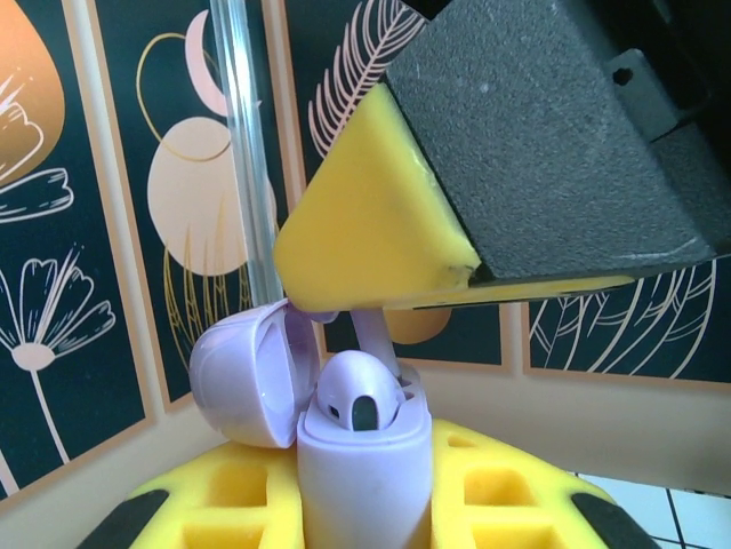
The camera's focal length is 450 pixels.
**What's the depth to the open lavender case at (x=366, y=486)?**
Around 58 mm.

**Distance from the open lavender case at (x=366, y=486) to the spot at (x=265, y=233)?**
Around 773 mm.

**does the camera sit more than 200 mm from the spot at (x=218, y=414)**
Nope.

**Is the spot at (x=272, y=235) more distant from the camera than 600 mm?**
Yep.

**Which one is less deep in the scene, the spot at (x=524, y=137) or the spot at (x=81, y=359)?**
The spot at (x=524, y=137).

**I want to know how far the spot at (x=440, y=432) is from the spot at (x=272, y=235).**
Around 758 mm.

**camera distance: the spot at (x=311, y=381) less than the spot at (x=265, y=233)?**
Yep.

